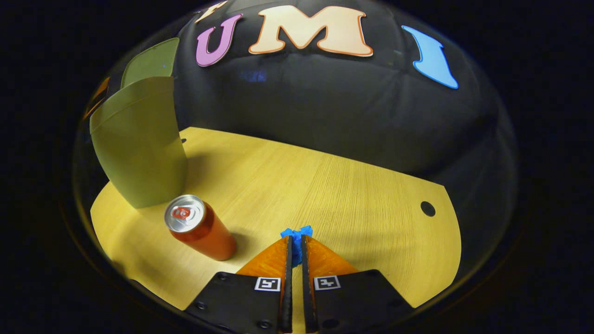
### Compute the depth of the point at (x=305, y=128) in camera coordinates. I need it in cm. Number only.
46.4

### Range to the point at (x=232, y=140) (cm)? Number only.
43.5

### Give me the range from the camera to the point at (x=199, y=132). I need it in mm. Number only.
505

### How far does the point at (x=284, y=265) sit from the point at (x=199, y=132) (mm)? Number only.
635

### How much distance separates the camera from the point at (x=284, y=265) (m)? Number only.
0.091

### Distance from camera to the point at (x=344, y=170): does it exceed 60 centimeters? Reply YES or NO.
NO.

